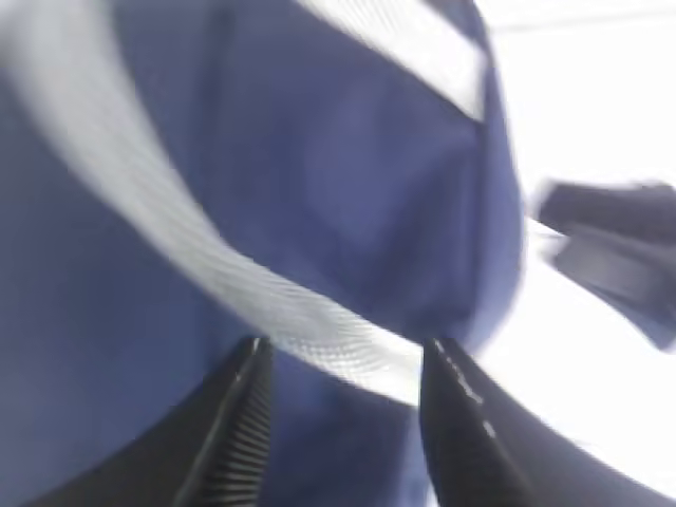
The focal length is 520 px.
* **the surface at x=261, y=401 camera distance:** 10.5 cm
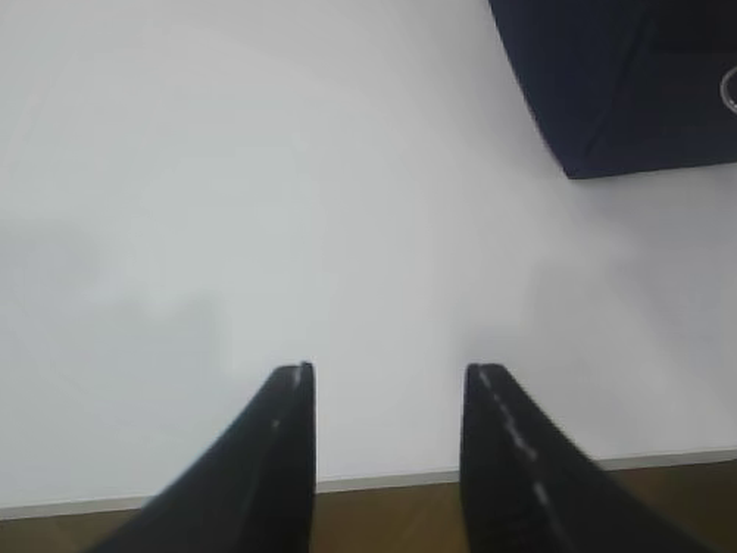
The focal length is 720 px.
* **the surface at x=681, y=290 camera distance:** 36.8 cm
